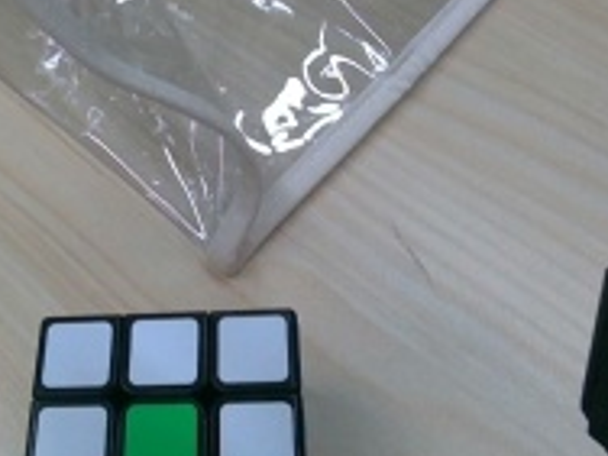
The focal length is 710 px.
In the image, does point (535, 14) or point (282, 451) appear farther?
point (535, 14)

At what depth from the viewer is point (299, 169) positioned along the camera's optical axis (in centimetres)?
23.5

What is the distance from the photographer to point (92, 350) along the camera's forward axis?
14.5cm

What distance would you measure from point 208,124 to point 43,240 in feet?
0.23

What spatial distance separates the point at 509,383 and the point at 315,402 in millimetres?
54

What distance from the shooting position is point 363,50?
261 mm

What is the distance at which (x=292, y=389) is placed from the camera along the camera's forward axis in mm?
142

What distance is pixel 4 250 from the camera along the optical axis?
0.22 metres

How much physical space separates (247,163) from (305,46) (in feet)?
0.18

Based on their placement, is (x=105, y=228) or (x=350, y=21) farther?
(x=350, y=21)

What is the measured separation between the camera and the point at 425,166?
0.779 feet

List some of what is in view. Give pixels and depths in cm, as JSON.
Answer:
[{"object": "bag", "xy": [218, 37], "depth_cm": 26.4}, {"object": "cube", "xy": [163, 447], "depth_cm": 13.5}]

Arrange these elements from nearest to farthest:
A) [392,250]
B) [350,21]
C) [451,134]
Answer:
1. [392,250]
2. [451,134]
3. [350,21]

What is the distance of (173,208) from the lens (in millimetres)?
228

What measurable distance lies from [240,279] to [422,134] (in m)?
0.08

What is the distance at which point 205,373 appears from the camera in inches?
5.66

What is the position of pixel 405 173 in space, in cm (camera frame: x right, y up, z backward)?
(3.2, 1.8, -23.6)

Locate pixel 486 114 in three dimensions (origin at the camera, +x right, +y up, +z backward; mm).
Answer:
(60, 38, -249)
